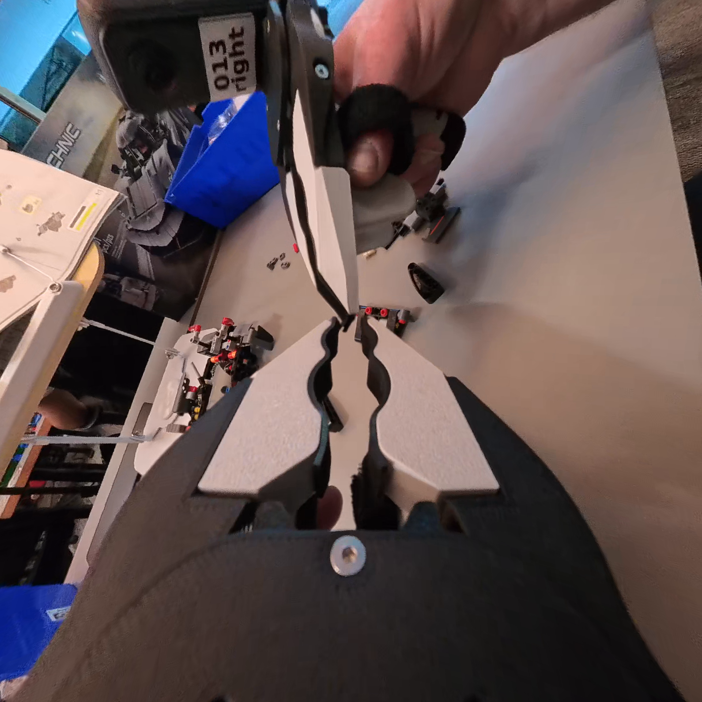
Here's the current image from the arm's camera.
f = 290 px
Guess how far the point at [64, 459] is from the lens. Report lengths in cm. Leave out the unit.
181.0
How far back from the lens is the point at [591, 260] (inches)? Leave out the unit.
6.5
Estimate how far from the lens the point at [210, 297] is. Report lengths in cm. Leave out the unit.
51.1
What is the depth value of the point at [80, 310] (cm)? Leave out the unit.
33.6
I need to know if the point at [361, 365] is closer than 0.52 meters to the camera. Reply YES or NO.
YES
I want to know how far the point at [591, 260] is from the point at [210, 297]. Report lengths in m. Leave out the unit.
0.515
